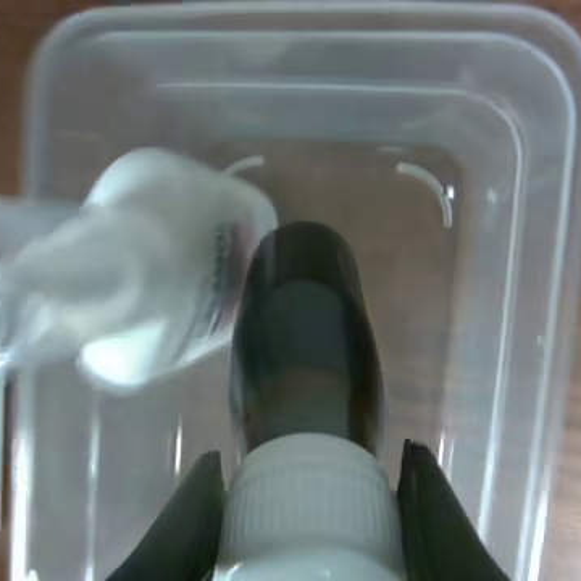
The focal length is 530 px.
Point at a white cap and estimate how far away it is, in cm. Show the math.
Location: (312, 518)
Edges: (226, 507), (396, 507)
Size in the image = 396 - 226 = 170 px
True size ≈ 2.3 cm
Distance = focal length * true size / size in the image = 530 * 2.3 / 170 = 7.2 cm
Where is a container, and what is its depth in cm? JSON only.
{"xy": [399, 112], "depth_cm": 21.2}
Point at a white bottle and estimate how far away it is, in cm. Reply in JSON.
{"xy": [115, 292], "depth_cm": 10.9}
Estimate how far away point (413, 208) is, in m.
0.21
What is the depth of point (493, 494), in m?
0.21
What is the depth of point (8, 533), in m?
0.26
